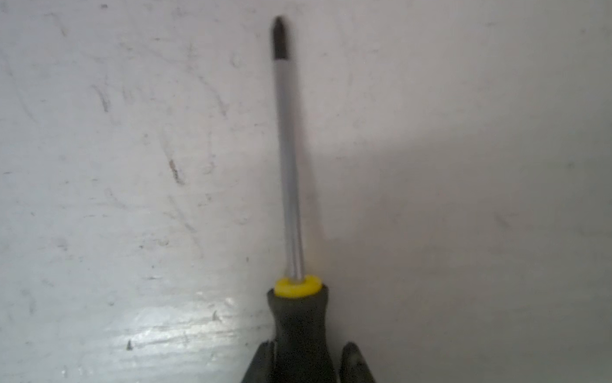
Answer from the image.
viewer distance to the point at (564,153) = 9.0 centimeters
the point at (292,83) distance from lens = 9.0 centimeters
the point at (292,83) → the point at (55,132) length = 7.6 centimeters
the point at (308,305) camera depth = 8.2 centimeters
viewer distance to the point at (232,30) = 8.9 centimeters
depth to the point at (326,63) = 9.0 centimeters
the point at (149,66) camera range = 9.1 centimeters
